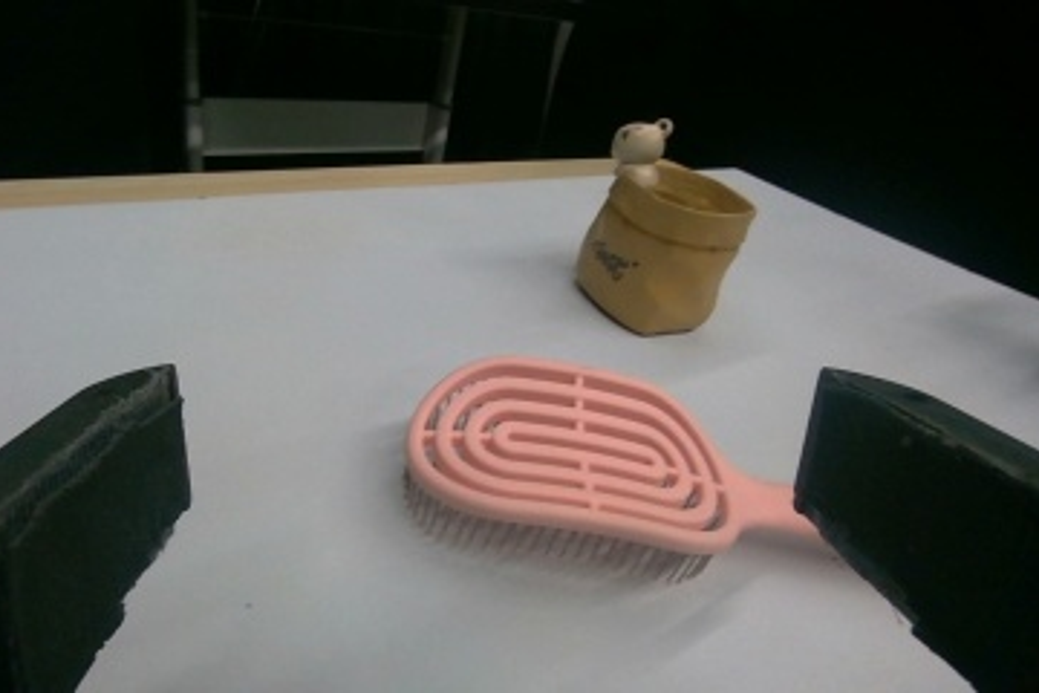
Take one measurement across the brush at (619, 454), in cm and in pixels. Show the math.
Actual size ≈ 7.1 cm
Endpoints: (599, 568), (633, 381)
Apparent size = √((633 − 599)² + (568 − 381)²) = 190 px
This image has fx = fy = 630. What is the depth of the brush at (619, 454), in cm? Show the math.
Depth = focal length × actual size / apparent size = 630 × 7.1 / 190 = 23.5 cm
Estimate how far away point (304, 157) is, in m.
1.869
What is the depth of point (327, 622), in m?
0.189
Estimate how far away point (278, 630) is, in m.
0.185
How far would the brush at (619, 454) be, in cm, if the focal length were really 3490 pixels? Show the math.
Depth = focal length × actual size / apparent size = 3490 × 7.1 / 190 = 130.4 cm
